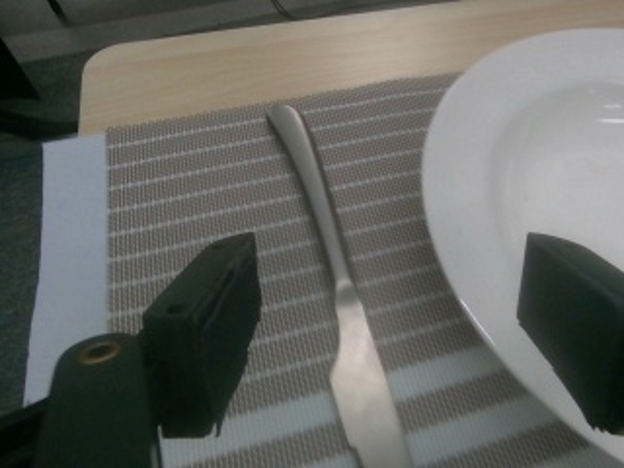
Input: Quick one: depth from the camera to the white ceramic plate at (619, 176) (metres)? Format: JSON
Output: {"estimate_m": 0.19}
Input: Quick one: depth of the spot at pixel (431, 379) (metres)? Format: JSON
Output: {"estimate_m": 0.16}
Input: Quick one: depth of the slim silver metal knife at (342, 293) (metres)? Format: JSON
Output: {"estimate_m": 0.18}
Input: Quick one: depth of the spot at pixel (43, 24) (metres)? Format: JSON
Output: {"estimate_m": 1.06}
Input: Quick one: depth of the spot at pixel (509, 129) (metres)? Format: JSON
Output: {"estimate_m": 0.19}
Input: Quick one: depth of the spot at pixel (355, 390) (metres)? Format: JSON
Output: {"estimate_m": 0.16}
